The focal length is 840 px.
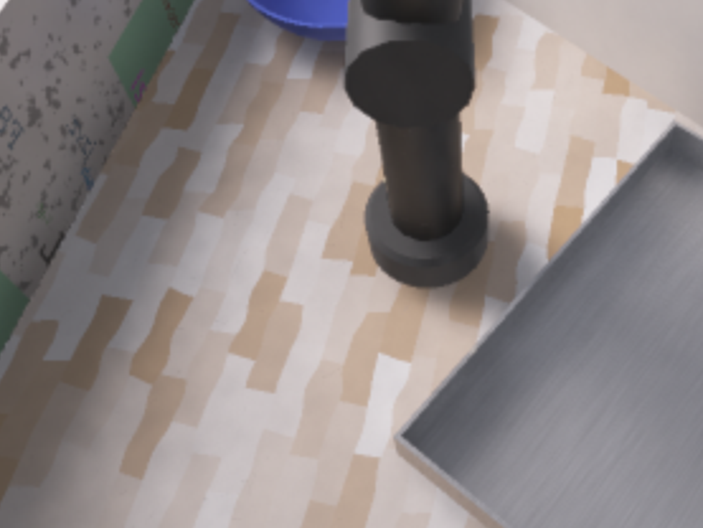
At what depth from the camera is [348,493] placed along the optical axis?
48.7 centimetres

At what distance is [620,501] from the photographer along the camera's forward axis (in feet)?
1.501

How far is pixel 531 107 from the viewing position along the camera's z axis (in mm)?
609

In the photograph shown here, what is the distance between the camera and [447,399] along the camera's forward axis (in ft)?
1.639

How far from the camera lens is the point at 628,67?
0.602 metres

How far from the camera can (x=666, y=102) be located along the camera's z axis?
1.950 feet

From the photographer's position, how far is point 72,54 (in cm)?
59.4

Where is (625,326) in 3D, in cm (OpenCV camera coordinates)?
(17.2, 4.0, 50.9)

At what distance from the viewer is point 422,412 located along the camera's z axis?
474mm

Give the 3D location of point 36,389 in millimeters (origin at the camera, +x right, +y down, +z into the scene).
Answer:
(-180, 74, 547)

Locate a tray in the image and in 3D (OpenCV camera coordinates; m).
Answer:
(666,392), at (0.189, 0.078, 0.484)
